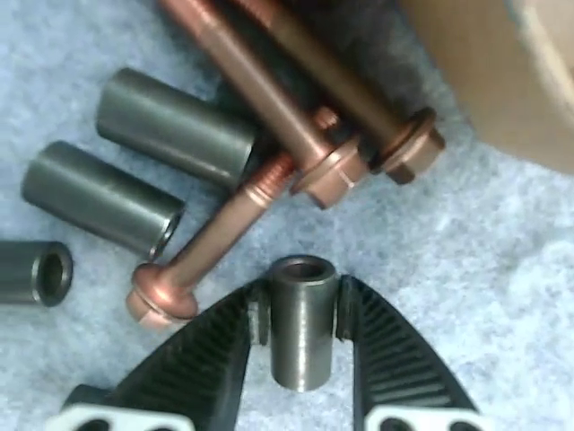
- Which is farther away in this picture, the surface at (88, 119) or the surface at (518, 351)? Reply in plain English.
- I think the surface at (518, 351).
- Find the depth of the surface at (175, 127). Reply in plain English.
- About 0.091 m.
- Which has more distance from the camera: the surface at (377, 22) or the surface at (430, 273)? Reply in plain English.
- Looks like the surface at (430, 273).
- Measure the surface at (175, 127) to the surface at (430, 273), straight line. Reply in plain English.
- roughly 0.080 m
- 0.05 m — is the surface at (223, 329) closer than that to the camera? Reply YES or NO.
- NO.
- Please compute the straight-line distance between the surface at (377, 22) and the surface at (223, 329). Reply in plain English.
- The distance is about 0.081 m.
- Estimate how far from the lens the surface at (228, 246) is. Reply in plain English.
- The camera is 0.107 m from the surface at (228, 246).
